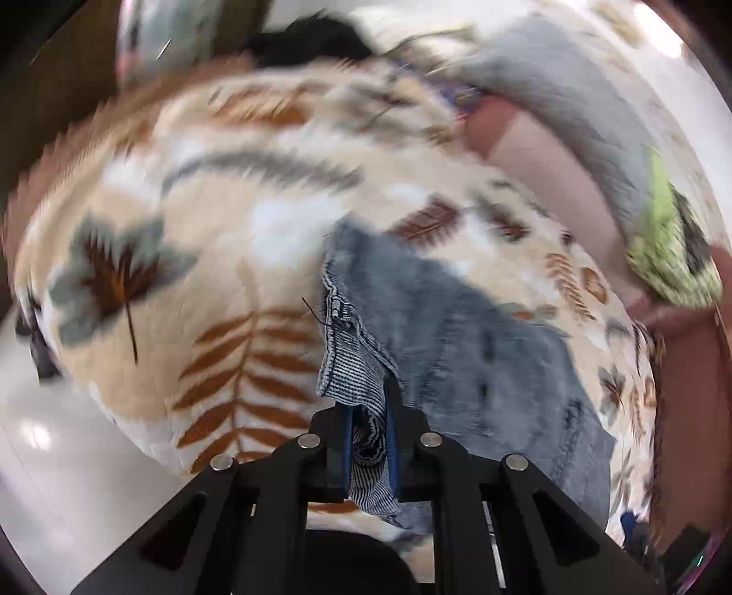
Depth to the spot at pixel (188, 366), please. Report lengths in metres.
0.154 metres.
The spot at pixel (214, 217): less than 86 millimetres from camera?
Nope.
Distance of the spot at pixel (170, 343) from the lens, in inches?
6.1 inches.
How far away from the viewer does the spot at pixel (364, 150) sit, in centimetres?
32.4 centimetres.
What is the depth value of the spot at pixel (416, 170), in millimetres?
354 millimetres.
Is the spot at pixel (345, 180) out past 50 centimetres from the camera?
Nope.
